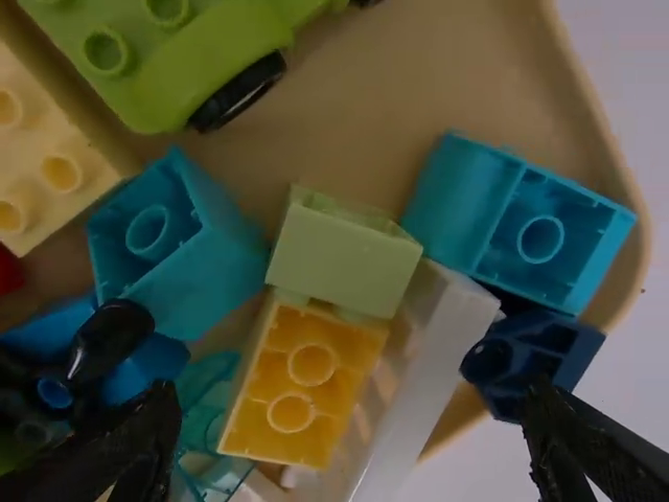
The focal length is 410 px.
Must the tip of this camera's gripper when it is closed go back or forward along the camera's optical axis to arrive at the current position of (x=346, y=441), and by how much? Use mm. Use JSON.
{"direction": "forward", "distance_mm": 20}

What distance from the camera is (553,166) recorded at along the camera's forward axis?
0.416ft

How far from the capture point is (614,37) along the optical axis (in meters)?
0.119

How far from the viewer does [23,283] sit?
0.117m

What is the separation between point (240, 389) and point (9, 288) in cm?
6.9

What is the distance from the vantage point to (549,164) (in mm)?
127

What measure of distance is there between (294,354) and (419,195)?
5.8 cm

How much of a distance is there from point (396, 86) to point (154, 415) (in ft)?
0.338

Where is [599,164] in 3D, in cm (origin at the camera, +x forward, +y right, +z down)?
(12.6, 8.0, -2.8)

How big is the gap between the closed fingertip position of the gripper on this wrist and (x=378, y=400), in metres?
0.014

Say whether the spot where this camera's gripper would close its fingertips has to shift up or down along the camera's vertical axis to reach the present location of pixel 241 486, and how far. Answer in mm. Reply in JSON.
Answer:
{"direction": "down", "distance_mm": 42}

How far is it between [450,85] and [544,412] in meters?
0.089

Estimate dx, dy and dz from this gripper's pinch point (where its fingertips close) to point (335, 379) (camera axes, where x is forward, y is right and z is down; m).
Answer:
(0.016, -0.003, -0.001)

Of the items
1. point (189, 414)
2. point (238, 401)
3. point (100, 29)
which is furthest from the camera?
point (189, 414)

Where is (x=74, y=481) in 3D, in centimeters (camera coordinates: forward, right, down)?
(6.2, -4.1, 3.5)

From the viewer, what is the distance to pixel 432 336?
0.097 m

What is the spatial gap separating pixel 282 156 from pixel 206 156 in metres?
0.021

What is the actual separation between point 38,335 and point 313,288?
0.253 ft

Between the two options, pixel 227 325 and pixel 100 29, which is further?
pixel 227 325

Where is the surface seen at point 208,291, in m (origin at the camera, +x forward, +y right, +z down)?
(0.105, -0.035, 0.009)

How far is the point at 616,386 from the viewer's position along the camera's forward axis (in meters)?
0.156

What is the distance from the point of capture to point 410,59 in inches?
4.48

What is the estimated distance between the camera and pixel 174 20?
0.081m

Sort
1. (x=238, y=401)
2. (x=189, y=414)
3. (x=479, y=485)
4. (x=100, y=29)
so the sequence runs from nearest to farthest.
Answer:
1. (x=100, y=29)
2. (x=238, y=401)
3. (x=189, y=414)
4. (x=479, y=485)

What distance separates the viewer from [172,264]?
0.318 feet

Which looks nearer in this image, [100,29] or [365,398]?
[100,29]

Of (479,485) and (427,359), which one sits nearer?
(427,359)
